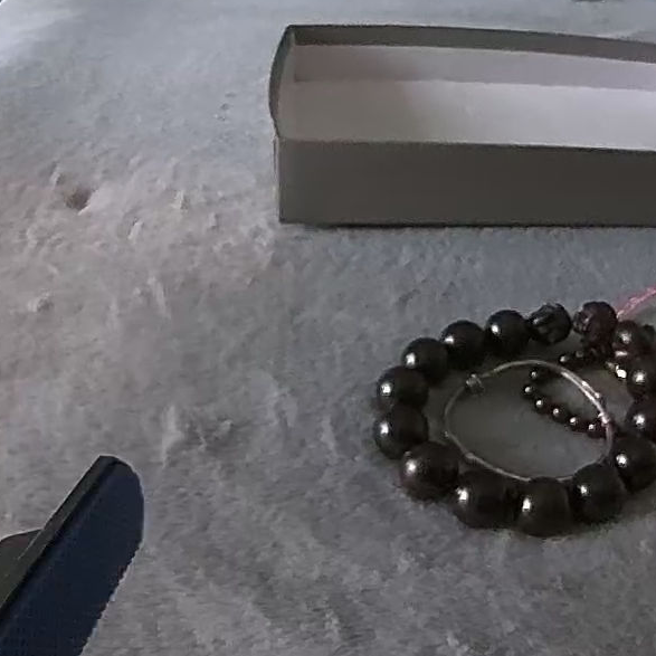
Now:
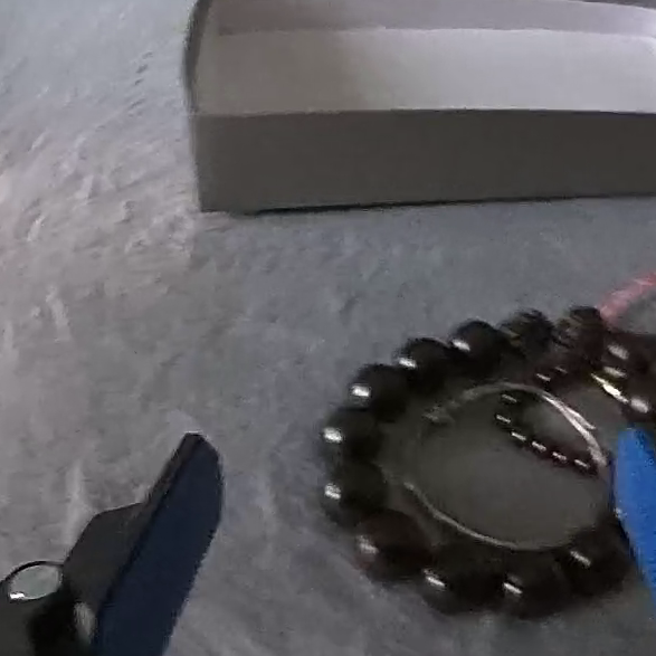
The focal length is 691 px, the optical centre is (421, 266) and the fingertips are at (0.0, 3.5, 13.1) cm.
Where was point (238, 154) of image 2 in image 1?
[315, 174]
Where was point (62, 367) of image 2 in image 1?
[160, 334]
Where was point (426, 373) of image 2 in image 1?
[464, 350]
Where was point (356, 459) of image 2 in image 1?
[405, 405]
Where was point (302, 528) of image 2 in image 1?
[358, 458]
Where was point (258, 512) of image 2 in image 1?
[324, 445]
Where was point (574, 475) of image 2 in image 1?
[585, 435]
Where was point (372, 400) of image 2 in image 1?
[420, 365]
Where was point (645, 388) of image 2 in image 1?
[645, 366]
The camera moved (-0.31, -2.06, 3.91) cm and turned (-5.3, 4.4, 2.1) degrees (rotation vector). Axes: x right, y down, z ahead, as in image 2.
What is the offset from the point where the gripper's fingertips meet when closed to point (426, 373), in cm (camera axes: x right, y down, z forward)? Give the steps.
Same point in image 1: (464, 350)
Lens distortion: small
With the camera's turn undone = (464, 350) rotated by (5.3, -4.4, -2.1) degrees = (413, 285)
Shift in y = 285 - 373 = -88 px
Pixels from centre = 285 - 266 = 19 px
Depth = (focal length × move down - pixels from centre × move ahead) / shift = (691 × (-2.06) - 19 × 3.91) / (-88) = (-1423.46 - 74.29) / (-88) = -1497.75 / (-88) = 17.0 cm
Right of the camera = (x - centre x) × depth / focal length = (426 - 421) × 17.0 / 691 = 0.1 cm
Down from the camera = (y - centre y) × depth / focal length = (373 - 266) × 17.0 / 691 = 2.6 cm
Offset = (right, down, depth) - fingertips = (0.1, 2.6, 17.0) - (0.0, 3.5, 13.1) = (0.1, -0.9, 3.9) cm
If I closed now, would that point be between the fingertips? no
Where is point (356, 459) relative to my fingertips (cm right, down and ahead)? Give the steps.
Same point in image 1: (405, 405)
Lens distortion: small
With the camera's turn undone = (405, 405) rotated by (5.3, -4.4, -2.1) degrees = (356, 341)
Shift in y = 341 - 459 = -118 px
Pixels from centre = 341 - 266 = 75 px
Depth = (focal length × move down - pixels from centre × move ahead) / shift = (691 × (-2.06) - 75 × 3.91) / (-118) = (-1423.46 - 293.25) / (-118) = -1716.71 / (-118) = 14.5 cm
Right of the camera ≈ -1.4 cm
Down from the camera ≈ 4.2 cm
Offset = (right, down, depth) - fingertips = (-1.4, 4.2, 14.5) - (0.0, 3.5, 13.1) = (-1.4, 0.7, 1.4) cm
If I closed now, would that point be between the fingertips? maybe
